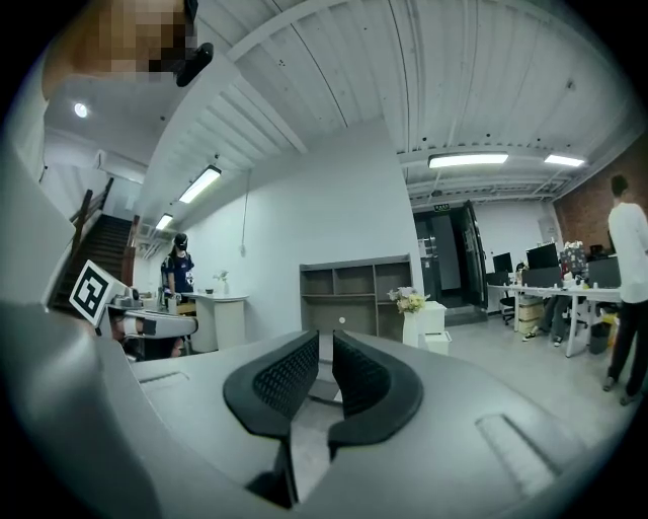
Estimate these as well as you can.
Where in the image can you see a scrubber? I can't spot any scrubber.
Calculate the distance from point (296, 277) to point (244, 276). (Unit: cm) approx 79 centimeters
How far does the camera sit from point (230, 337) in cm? Close to 125 centimeters.
